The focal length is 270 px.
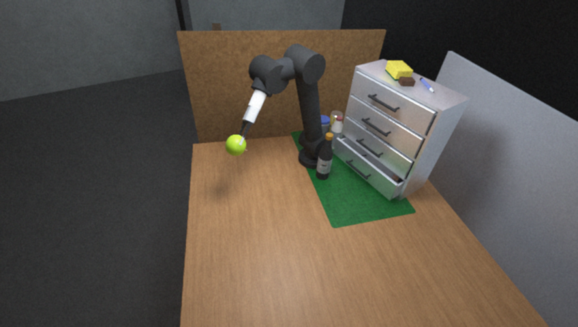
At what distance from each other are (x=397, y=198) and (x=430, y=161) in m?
0.21

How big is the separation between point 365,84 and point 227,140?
1.920ft

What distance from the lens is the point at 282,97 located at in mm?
1648

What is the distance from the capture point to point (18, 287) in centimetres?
160.8

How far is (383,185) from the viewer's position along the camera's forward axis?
1.15 metres

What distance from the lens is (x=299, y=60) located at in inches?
35.67

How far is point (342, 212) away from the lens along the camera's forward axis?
3.644 ft

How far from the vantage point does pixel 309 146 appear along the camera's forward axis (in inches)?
48.41

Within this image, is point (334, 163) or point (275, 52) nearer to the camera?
point (334, 163)

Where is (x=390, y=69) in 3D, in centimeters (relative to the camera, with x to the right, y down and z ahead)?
(39.1, -36.2, 105.3)

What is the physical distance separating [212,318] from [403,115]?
2.995 ft

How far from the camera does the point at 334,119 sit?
1442 mm

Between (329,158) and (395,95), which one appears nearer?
(395,95)

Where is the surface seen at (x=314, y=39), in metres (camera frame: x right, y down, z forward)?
(0.136, -0.658, 1.460)

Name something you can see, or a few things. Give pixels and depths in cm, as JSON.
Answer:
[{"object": "sponge", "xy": [398, 69], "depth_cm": 101.0}, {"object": "bottle", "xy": [325, 158], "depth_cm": 115.6}]

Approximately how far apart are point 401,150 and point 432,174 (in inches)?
25.16

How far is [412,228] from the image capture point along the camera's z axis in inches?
42.06

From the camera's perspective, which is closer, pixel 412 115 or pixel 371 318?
pixel 371 318
